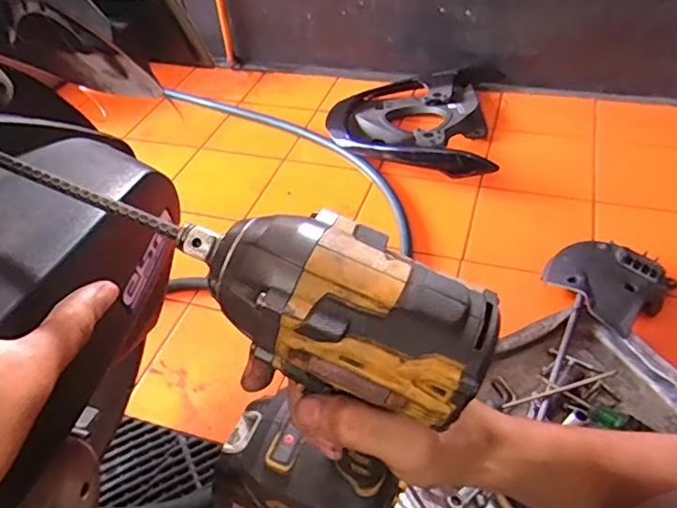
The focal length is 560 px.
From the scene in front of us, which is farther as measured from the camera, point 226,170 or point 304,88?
point 304,88

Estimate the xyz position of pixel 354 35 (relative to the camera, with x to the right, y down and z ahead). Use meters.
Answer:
(0.037, -0.508, 1.288)

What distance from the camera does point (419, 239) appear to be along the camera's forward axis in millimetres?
1021

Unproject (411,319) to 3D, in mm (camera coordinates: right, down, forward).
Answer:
(27, 24, 205)

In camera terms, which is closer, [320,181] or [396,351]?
[396,351]

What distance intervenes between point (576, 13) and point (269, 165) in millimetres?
724

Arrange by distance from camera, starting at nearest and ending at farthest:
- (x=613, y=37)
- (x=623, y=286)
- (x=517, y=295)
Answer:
(x=623, y=286) < (x=517, y=295) < (x=613, y=37)

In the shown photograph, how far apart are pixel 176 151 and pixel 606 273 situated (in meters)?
0.880

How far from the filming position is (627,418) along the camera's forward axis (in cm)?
65.8

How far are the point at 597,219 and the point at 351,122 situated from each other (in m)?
0.506

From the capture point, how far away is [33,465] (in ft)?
1.219

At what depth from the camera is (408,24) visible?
4.044ft

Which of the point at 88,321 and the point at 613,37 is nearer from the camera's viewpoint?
the point at 88,321

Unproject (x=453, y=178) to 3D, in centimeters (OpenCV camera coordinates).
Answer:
(21.0, -13.8, 102.3)

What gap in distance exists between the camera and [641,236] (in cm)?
93.6

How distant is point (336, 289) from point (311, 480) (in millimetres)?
166

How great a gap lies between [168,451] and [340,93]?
0.905 m

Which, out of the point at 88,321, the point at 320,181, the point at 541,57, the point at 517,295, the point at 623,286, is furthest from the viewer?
the point at 541,57

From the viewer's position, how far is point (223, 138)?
1.212 m

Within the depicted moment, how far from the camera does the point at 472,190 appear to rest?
1.012 metres

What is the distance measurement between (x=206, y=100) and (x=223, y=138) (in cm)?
14.9

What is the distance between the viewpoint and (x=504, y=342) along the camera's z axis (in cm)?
76.5

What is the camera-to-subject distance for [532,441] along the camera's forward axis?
11.81 inches
